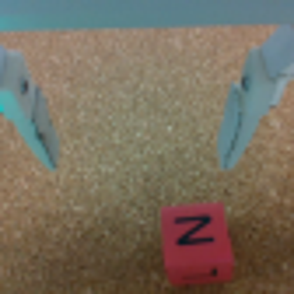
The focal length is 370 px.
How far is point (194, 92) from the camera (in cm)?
30.9
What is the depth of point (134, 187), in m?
0.260
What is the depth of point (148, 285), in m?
0.217
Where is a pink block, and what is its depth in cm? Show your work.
Location: (197, 250)
Edges: (166, 243), (229, 243)
Size in the image = 229 - 166 = 63 px
Real size ~ 3.3 cm
Distance = focal length * real size / size in the image = 370 * 3.3 / 63 = 19.4 cm
